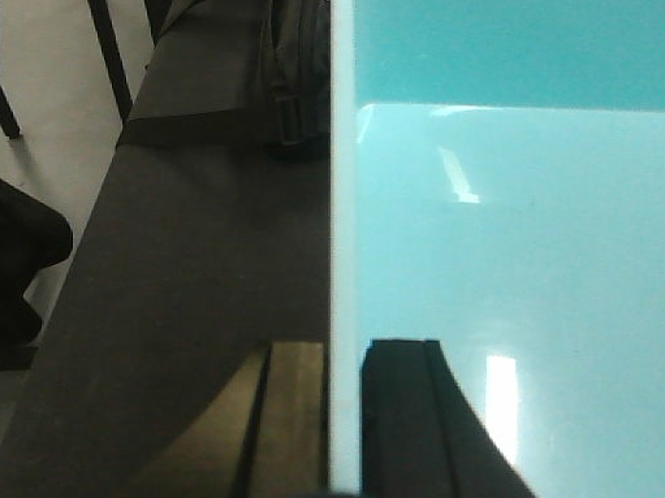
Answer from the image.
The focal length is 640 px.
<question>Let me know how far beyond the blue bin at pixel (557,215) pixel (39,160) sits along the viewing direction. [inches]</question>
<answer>My estimate is 74.3 in.</answer>
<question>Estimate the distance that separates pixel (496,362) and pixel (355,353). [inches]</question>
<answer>Estimated: 4.3 in.</answer>
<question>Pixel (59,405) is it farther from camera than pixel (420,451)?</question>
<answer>Yes.</answer>
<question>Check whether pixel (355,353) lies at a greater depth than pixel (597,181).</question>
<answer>No.</answer>
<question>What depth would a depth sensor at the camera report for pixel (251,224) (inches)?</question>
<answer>Looks like 23.5 in.</answer>
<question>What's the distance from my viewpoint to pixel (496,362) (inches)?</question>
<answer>I'd estimate 7.5 in.</answer>
